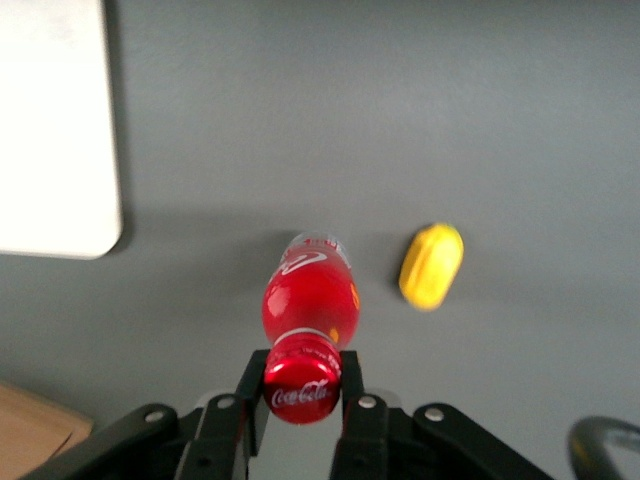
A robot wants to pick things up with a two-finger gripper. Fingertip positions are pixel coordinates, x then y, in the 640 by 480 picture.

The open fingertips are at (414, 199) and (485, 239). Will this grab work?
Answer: No

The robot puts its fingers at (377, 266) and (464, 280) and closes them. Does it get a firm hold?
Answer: Yes

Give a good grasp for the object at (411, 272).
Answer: [[388, 244], [466, 271]]

